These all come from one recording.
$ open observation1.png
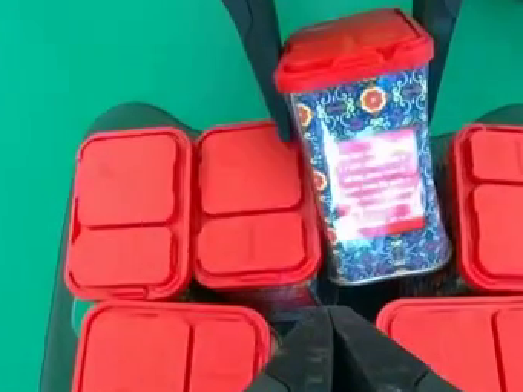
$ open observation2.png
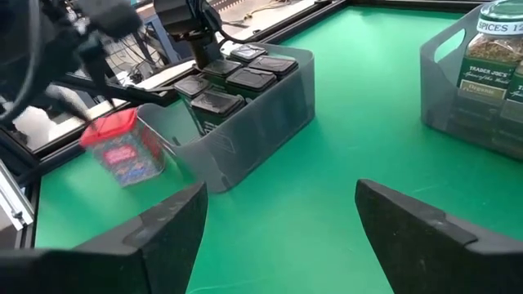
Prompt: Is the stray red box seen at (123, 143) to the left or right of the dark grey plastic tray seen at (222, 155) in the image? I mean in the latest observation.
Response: left

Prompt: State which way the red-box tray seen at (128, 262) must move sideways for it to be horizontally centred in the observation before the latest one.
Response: right

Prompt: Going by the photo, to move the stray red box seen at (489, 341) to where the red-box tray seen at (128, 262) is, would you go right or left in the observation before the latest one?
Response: left

